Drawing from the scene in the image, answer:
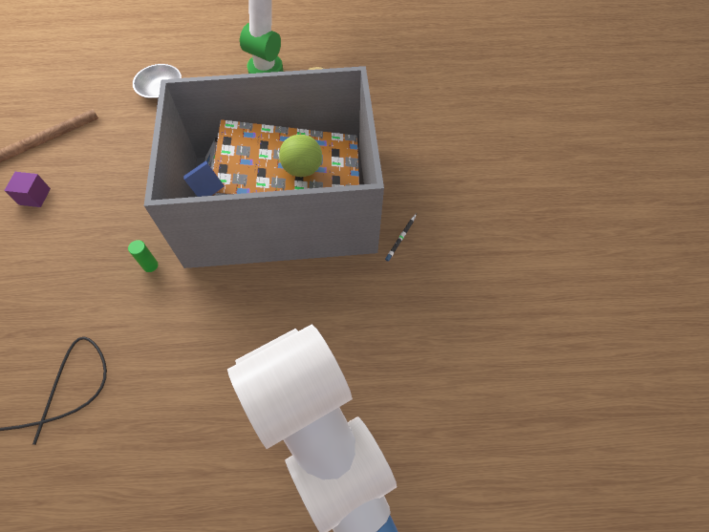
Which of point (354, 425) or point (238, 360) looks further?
point (238, 360)

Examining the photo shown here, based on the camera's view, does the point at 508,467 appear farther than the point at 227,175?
No

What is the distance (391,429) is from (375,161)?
1.529 feet

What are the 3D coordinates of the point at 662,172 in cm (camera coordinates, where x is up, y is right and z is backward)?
(21.3, 70.0, -112.1)

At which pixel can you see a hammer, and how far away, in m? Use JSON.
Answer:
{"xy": [21, 146], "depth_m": 1.122}

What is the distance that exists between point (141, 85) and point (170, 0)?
0.36 m

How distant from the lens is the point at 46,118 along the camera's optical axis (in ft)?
3.91

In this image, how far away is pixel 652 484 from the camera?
31.94 inches

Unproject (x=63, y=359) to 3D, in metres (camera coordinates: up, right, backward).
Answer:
(-0.174, -0.540, -0.898)

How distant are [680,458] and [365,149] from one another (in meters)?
0.79

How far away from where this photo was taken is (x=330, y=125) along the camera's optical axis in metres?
1.08

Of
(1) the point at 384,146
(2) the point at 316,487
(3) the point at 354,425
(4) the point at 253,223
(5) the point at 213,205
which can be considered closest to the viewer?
(2) the point at 316,487

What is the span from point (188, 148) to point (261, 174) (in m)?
0.23

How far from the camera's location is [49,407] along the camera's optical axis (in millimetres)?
860

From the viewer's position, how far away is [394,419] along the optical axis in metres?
0.86

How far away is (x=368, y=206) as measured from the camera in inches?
34.10

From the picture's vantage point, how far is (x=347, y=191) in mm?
821

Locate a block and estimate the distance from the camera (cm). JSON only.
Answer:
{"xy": [204, 180], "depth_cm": 84.7}

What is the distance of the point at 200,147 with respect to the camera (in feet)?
3.62

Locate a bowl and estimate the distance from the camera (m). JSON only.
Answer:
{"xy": [151, 79], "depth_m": 1.247}
